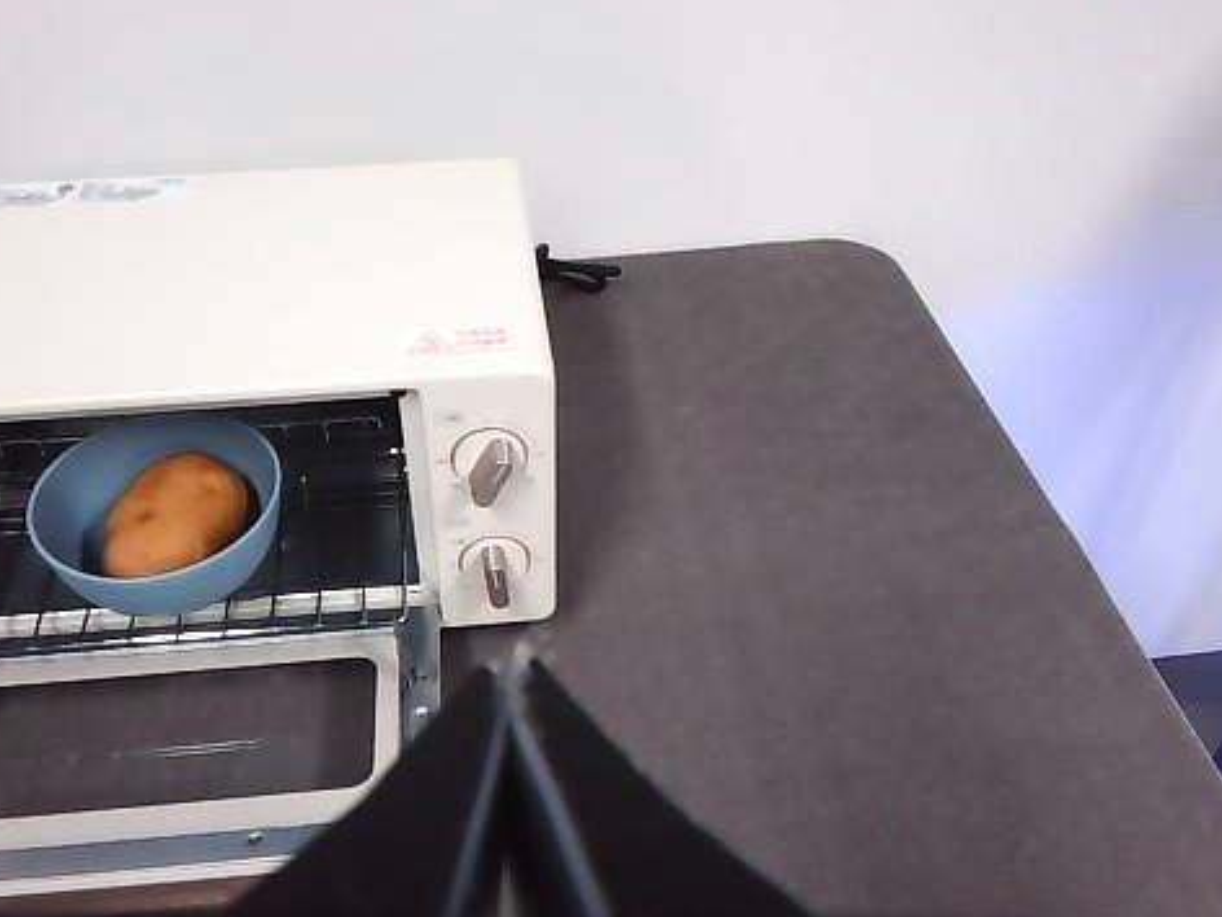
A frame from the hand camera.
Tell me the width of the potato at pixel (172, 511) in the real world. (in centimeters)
7.3
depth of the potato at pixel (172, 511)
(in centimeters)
55.7
